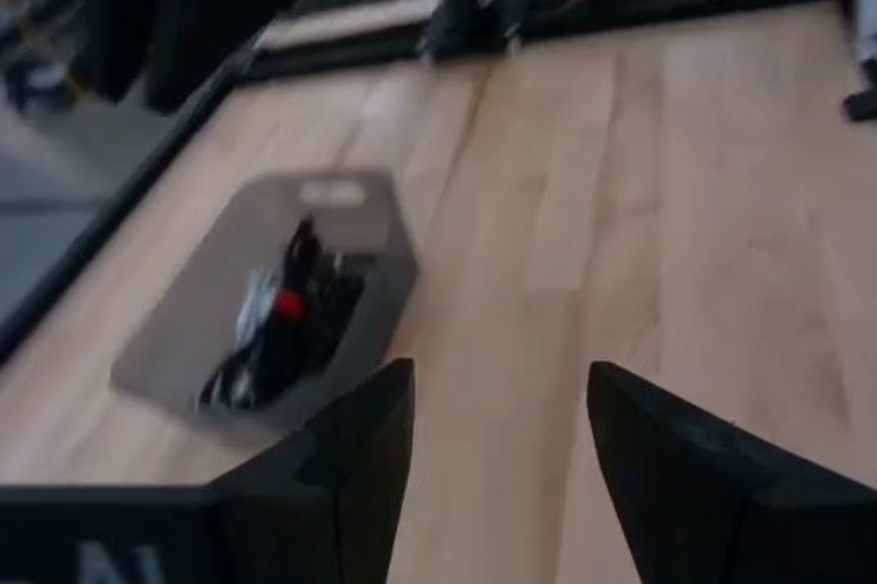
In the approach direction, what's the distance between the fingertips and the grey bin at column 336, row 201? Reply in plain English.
30.8 cm from the fingertips.
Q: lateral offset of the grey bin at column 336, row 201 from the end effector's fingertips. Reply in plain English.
About 10.7 cm to the left, I think.
